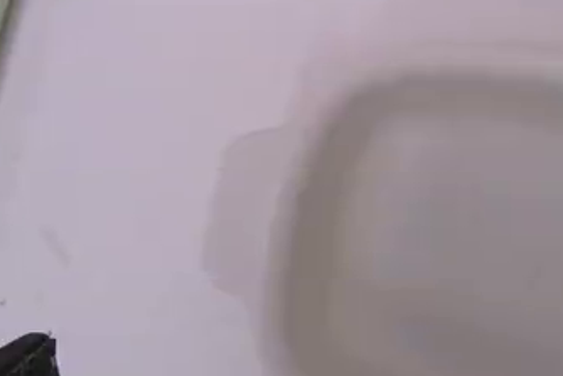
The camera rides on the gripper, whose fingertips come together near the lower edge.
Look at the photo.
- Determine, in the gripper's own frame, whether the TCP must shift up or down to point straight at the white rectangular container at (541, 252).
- down
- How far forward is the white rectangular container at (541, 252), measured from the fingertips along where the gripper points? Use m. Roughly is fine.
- approximately 0.14 meters
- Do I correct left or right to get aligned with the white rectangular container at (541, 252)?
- right
